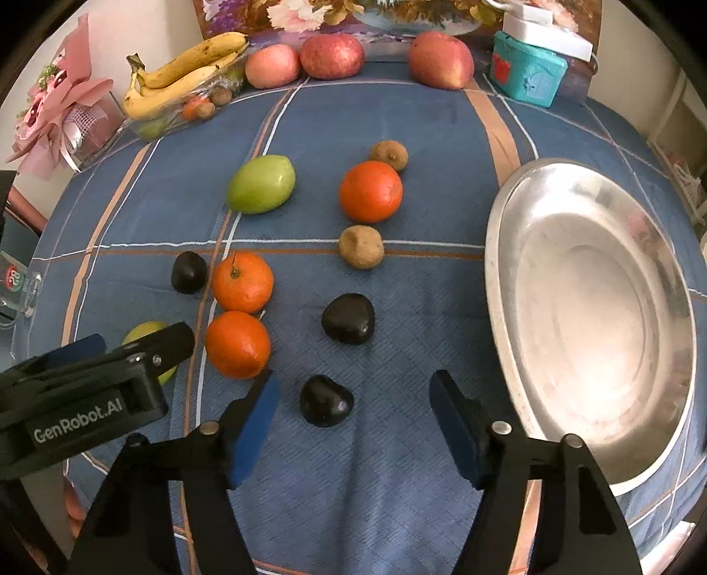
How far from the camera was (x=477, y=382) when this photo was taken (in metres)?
0.13

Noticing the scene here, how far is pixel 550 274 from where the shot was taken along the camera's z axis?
5.52 inches

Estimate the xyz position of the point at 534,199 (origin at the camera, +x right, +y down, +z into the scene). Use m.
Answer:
(0.121, -0.069, 0.142)

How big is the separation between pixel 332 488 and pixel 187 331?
108mm

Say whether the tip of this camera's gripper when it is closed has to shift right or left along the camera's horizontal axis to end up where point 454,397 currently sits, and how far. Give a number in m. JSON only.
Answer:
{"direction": "right", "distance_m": 0.035}

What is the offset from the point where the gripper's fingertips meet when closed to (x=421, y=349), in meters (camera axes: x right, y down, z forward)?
(0.035, -0.013, 0.006)

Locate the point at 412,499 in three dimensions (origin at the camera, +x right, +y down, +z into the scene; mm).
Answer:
(31, 99, 109)

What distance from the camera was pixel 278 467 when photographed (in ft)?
0.40

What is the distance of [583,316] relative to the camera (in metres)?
0.13

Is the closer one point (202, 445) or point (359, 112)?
point (202, 445)

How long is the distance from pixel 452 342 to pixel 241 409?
0.10m

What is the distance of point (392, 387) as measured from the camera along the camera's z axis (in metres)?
0.13

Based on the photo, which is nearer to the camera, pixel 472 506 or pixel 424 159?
pixel 472 506

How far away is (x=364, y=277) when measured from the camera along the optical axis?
0.497 ft

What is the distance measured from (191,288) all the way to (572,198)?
0.28 metres

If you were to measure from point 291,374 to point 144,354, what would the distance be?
7.8 centimetres

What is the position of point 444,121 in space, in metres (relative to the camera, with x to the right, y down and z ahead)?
(0.079, -0.157, 0.186)

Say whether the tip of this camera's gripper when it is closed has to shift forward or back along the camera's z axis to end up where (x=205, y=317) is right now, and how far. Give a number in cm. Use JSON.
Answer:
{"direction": "forward", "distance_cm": 2.5}

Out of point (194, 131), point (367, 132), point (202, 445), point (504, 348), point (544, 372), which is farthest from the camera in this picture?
point (194, 131)

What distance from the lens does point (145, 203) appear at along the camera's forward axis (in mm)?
204

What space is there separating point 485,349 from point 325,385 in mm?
85

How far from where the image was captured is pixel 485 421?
0.07 meters

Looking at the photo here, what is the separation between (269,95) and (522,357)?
34.8 centimetres

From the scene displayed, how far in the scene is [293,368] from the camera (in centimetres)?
13.9

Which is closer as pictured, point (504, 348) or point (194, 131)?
point (504, 348)

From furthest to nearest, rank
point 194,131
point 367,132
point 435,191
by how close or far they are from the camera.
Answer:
point 194,131
point 367,132
point 435,191

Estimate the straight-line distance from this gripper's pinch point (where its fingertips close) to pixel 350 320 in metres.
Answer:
0.03
